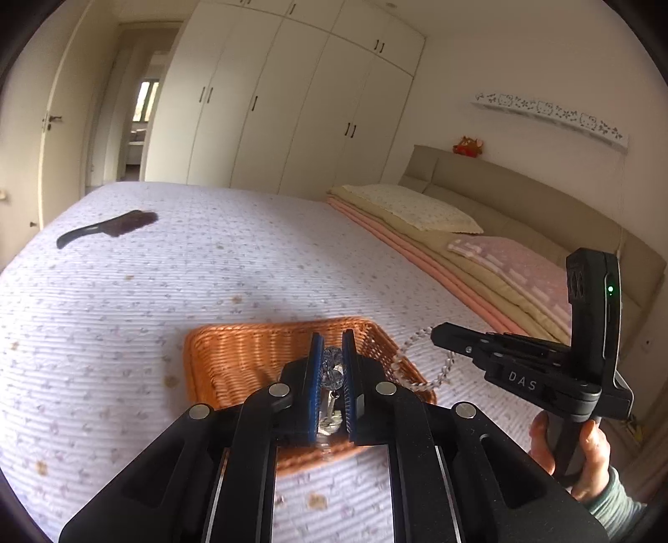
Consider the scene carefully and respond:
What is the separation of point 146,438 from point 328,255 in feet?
2.207

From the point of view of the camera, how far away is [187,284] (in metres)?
0.433

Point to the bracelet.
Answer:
[418,359]

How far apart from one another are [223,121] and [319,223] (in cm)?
124.7

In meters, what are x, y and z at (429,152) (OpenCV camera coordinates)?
(0.689, -0.894, 1.607)

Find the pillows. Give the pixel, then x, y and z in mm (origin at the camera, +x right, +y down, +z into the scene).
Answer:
(413, 209), at (364, -304, 1103)

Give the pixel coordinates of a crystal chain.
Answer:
(332, 370)

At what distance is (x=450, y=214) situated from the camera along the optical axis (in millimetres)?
1097

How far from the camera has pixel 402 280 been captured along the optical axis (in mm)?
789

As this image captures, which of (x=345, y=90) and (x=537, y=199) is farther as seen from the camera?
(x=345, y=90)

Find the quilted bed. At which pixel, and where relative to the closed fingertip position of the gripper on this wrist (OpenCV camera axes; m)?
(209, 259), offset (-0.283, -0.073, 0.407)

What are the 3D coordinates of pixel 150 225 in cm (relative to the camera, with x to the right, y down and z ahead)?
(-51.7, -14.3, 58.3)

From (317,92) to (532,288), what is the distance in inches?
78.18

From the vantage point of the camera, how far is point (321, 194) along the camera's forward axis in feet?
7.214

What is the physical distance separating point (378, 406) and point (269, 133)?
2063mm

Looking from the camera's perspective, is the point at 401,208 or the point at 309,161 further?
the point at 309,161

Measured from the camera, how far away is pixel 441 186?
1.543m

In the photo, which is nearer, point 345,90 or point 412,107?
point 345,90

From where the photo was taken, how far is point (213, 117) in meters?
1.460

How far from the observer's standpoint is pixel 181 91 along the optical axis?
1.224m

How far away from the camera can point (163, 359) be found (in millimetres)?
275
